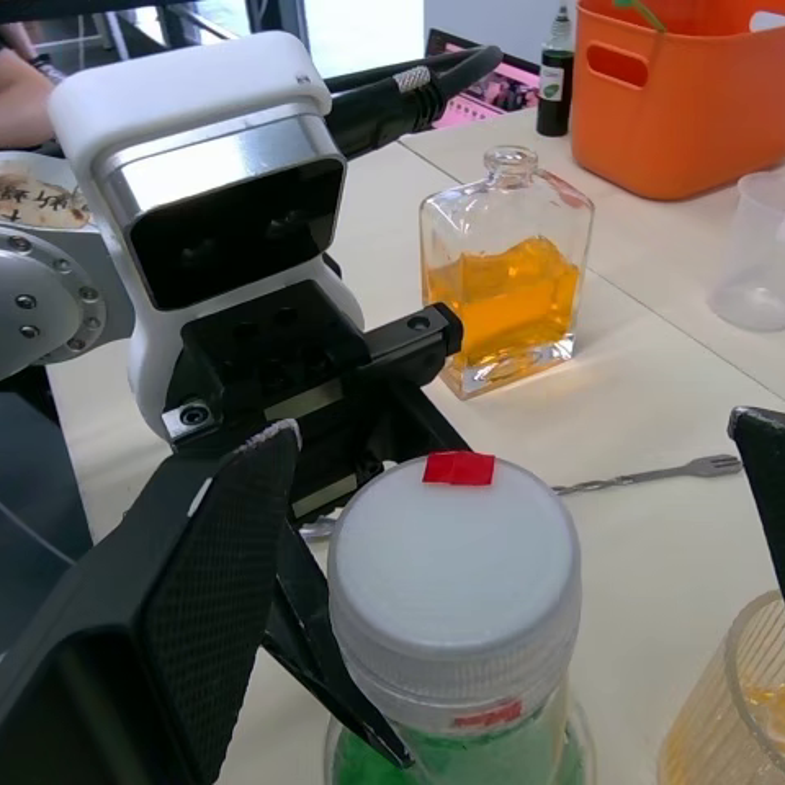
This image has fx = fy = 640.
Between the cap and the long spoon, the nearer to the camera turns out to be the cap.
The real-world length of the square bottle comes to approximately 14 cm.
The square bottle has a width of 10 cm.
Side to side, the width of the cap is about 3 cm.
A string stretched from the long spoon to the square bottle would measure 13 cm.
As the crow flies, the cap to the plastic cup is 42 cm.
